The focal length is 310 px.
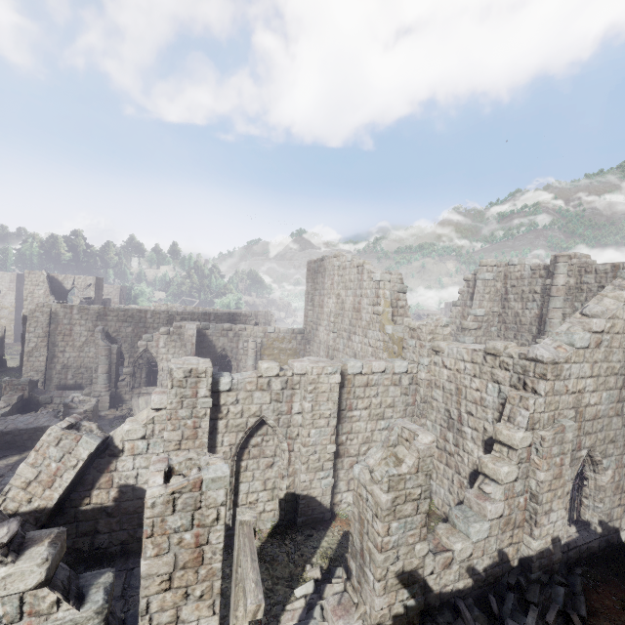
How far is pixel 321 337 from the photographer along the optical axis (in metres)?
24.6

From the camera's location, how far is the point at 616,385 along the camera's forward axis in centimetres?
1063

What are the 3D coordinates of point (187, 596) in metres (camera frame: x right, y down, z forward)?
(-2.14, 4.89, 5.38)

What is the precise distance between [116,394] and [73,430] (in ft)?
47.3

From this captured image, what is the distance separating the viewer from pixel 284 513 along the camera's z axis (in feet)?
38.3

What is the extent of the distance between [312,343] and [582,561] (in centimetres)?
1916

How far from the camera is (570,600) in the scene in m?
8.80

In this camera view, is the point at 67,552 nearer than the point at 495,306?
Yes

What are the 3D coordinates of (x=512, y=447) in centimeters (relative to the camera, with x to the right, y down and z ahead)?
(574, 389, 898)

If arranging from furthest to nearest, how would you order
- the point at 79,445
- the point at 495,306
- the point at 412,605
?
the point at 495,306
the point at 79,445
the point at 412,605

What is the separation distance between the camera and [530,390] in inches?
375

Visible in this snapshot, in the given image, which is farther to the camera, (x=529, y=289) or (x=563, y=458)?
(x=529, y=289)

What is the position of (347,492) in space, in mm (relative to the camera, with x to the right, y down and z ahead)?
(1406, 7306, 12672)

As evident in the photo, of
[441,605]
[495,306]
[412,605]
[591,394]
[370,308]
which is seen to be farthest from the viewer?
[495,306]

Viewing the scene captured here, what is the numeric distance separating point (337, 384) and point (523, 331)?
14.3 metres

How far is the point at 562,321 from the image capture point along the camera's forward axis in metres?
17.0

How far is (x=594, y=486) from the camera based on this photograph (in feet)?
35.8

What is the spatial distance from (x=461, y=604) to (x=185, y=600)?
22.3 feet

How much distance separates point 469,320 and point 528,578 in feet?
48.4

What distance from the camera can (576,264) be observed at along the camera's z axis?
16.7 metres

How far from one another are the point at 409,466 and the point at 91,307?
26.1 m

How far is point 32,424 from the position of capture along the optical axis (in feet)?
50.8

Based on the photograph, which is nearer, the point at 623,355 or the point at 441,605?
the point at 441,605
